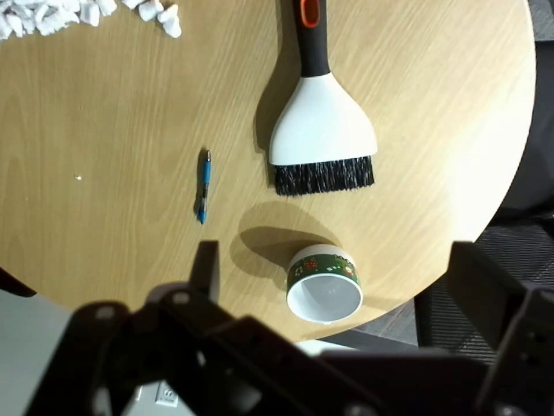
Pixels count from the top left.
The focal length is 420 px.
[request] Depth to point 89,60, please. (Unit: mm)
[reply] 538 mm.
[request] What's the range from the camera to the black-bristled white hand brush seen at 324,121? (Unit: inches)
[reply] 22.3 in.
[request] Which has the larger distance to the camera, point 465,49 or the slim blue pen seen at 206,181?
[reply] The slim blue pen seen at 206,181.
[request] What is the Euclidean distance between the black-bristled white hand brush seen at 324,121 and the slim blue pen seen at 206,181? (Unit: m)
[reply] 0.202 m.
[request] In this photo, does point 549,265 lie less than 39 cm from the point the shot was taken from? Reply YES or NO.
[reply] NO.
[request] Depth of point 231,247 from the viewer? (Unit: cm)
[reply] 74.2 cm.
